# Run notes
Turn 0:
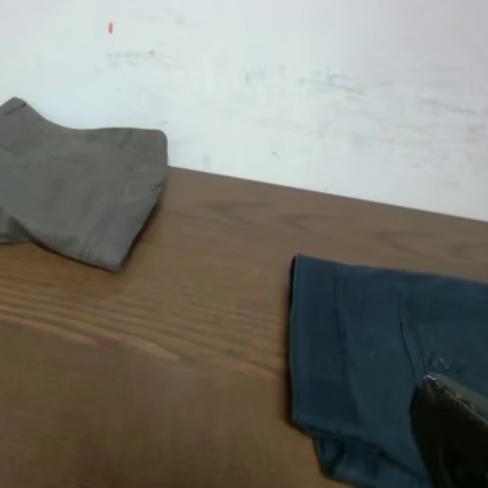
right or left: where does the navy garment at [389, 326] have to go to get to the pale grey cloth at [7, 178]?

left

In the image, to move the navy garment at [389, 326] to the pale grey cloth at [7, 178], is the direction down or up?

up

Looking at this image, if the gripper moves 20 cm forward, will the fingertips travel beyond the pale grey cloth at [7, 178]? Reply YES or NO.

NO

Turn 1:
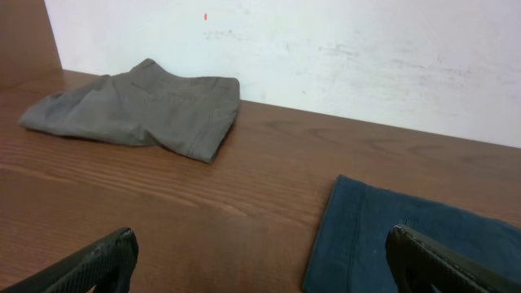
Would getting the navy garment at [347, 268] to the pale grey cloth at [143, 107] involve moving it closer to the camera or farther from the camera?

farther

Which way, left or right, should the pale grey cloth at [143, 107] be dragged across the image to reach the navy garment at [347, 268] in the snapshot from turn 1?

right

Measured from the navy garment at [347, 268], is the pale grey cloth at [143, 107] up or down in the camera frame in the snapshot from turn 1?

up

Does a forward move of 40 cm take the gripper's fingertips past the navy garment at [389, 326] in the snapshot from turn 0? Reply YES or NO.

YES

